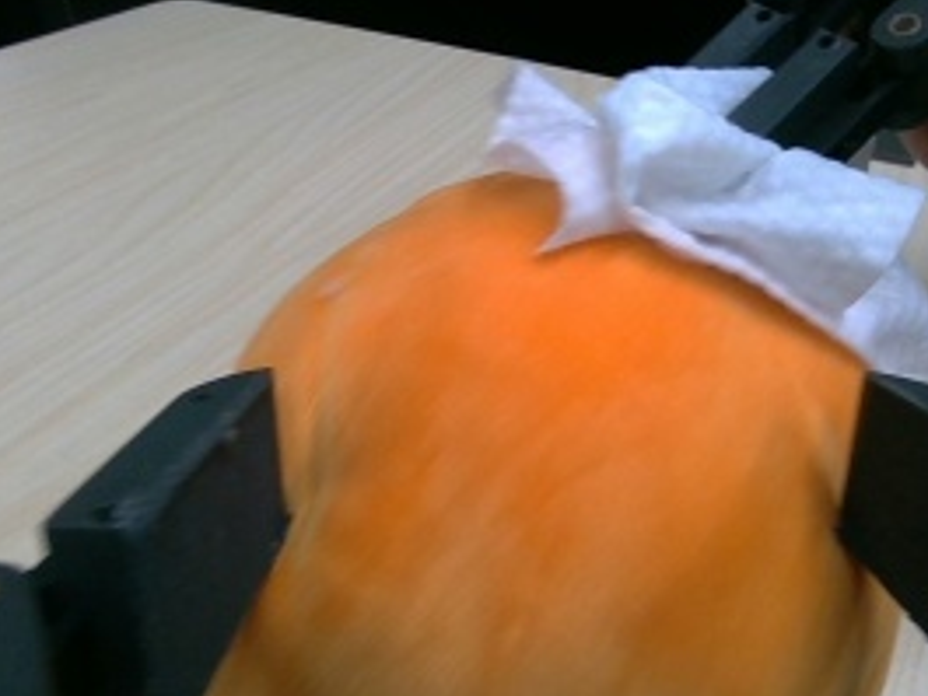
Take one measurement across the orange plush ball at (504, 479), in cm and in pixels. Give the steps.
Actual size ≈ 6.8 cm
Opposite edges: (285, 479), (842, 479)
Size in the image = 842 - 285 = 557 px
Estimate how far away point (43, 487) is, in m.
0.20
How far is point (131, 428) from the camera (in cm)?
22.1
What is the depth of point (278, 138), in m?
0.38
